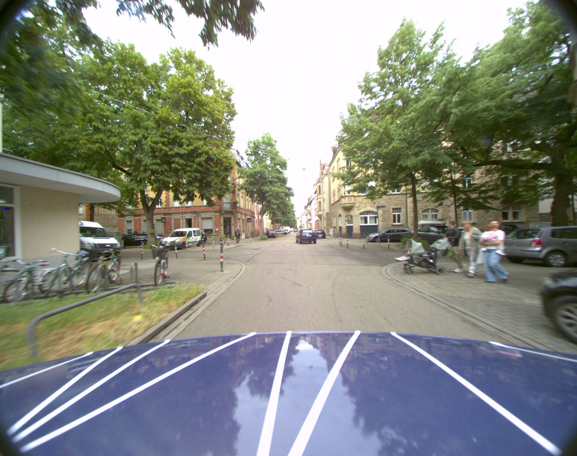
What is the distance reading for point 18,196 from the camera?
635 cm

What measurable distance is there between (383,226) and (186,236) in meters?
21.5

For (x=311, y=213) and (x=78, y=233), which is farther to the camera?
(x=311, y=213)

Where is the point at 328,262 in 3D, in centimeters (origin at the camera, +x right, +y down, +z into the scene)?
(185, 154, 972)

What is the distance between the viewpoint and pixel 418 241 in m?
13.3

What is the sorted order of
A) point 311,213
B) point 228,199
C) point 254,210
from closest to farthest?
point 228,199 < point 254,210 < point 311,213

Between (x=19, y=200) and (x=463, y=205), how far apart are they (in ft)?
73.6

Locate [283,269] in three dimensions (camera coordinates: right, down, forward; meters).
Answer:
(-0.25, 1.55, 7.96)

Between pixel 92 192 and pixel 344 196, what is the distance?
75.8ft

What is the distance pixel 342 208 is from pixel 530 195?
15314 mm

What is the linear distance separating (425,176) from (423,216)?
12.0 metres

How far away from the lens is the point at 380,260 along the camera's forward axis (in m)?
10.3

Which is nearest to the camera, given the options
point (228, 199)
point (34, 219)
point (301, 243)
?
point (34, 219)

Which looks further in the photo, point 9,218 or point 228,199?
point 228,199

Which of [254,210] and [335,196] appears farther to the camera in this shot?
[254,210]

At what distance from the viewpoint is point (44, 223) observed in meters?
7.00

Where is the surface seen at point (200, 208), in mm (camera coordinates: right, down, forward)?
(-12748, -3133, 29049)

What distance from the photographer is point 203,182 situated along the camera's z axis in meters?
15.9

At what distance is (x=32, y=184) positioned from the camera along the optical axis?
19.2 ft

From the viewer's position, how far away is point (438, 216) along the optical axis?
2353 centimetres

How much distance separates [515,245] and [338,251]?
818 cm

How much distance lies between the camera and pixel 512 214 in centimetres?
2413

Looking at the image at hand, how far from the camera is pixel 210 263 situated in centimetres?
985
